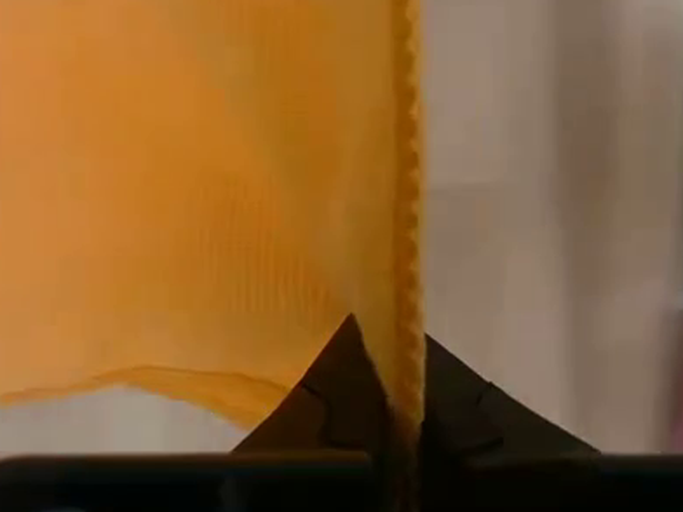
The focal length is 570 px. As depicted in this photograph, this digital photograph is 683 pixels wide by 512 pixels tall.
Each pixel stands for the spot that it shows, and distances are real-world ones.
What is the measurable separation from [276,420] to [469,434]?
0.022 metres

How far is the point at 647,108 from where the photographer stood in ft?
0.753

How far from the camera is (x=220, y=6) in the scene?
16.5cm

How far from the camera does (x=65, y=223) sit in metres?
0.173

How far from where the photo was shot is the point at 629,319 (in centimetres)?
24.5

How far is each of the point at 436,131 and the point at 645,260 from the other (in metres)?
0.109

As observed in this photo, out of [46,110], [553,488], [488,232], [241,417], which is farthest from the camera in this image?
[488,232]

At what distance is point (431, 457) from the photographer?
7.2 centimetres

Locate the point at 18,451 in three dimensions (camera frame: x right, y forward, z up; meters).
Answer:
(-0.115, 0.201, -0.070)

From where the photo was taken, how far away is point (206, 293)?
0.587 ft

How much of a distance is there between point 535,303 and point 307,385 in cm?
18.0

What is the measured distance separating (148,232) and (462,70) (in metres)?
0.128

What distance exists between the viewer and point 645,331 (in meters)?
0.247

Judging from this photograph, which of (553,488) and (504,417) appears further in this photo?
(504,417)

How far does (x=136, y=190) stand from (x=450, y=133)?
0.379ft

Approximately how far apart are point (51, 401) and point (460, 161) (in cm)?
17.3

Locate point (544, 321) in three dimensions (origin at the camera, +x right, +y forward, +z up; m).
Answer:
(0.084, 0.236, -0.027)

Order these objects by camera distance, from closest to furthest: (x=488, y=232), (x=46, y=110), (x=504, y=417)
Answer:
(x=504, y=417) → (x=46, y=110) → (x=488, y=232)

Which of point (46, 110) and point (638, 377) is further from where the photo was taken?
point (638, 377)

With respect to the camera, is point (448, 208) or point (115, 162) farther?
point (448, 208)

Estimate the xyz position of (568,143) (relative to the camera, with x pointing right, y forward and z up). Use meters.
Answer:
(0.091, 0.225, 0.045)

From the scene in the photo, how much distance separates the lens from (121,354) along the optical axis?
0.185 meters

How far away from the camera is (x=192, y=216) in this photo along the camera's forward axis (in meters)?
0.176
